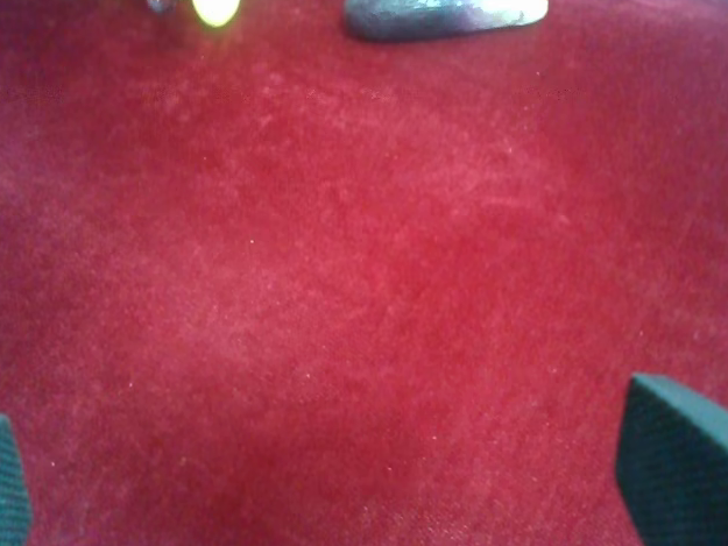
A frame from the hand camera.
the eggplant at (444, 13) or pixel (592, 349) farther away: eggplant at (444, 13)
pixel (495, 405) camera depth (centimeters): 38.5
pixel (394, 121) distance from lens (centimeters): 51.6
